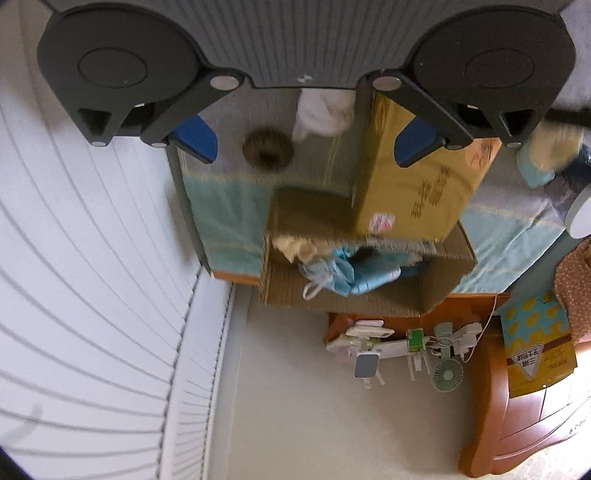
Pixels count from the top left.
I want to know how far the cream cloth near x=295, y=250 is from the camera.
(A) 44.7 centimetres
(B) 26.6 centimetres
(B) 26.6 centimetres
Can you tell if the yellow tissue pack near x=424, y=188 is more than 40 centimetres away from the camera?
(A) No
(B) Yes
(A) No
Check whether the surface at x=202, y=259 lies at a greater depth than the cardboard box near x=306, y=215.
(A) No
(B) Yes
(B) Yes
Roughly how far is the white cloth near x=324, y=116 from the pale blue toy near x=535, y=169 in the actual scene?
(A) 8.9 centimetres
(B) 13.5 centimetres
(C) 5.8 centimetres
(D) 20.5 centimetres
(D) 20.5 centimetres
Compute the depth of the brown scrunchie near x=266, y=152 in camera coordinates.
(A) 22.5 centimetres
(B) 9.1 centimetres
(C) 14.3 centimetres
(A) 22.5 centimetres
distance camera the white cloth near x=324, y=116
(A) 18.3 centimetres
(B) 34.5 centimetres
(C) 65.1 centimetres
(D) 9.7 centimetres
(A) 18.3 centimetres
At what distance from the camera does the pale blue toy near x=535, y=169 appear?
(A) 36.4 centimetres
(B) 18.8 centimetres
(B) 18.8 centimetres
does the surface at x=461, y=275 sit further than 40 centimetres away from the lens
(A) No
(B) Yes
(A) No
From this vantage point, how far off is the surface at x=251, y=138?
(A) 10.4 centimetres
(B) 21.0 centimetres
(B) 21.0 centimetres
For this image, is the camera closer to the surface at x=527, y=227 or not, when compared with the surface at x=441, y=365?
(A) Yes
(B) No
(A) Yes
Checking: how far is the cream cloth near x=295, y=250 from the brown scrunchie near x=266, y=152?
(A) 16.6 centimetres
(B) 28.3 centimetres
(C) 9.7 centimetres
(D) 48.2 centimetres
(C) 9.7 centimetres
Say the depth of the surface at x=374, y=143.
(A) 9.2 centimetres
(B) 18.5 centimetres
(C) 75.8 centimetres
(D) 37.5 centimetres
(B) 18.5 centimetres
